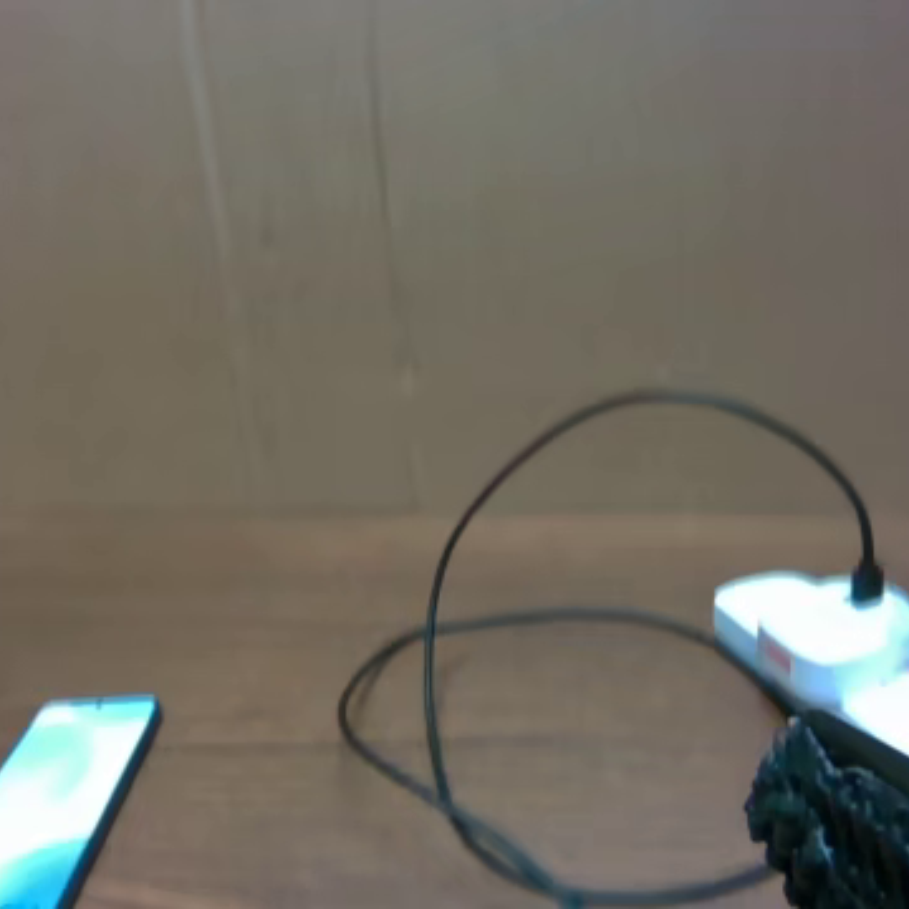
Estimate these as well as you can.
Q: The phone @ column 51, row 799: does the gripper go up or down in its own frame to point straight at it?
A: It's down.
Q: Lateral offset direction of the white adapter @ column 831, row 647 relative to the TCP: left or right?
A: Confirmed: right.
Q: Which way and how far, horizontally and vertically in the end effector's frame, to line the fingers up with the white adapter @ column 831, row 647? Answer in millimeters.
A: It's 203mm to the right and 165mm down.
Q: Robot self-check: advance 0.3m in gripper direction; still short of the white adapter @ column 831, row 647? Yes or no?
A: no
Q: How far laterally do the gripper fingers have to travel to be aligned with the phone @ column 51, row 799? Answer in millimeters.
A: Approximately 167mm to the left.
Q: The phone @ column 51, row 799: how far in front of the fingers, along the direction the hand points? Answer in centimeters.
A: Still 22.5cm.
